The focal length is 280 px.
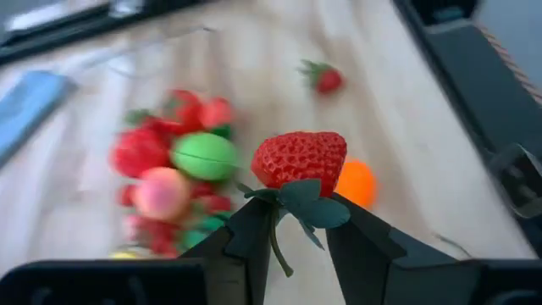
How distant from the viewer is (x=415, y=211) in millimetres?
239

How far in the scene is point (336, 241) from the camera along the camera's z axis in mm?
89

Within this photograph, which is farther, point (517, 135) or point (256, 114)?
point (256, 114)

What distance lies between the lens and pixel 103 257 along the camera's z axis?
0.29 metres

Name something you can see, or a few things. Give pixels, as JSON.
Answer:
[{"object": "red strawberry", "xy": [298, 158]}]

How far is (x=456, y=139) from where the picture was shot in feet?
0.85

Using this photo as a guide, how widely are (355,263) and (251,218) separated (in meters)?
0.03

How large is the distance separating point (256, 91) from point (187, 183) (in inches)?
5.86

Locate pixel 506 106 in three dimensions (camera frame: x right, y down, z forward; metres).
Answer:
(0.221, -0.046, 0.258)

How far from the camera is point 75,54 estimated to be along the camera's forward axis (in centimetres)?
49.6

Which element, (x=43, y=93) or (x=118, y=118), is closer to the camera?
(x=118, y=118)

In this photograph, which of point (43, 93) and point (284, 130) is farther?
point (43, 93)

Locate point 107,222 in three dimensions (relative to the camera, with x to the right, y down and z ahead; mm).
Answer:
(-189, 77, 309)

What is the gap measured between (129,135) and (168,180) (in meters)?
0.08

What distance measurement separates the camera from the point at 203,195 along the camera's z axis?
26.8 centimetres

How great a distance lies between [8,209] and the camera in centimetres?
35.3

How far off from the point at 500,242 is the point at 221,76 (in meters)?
0.35

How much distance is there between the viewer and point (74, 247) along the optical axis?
0.995 feet
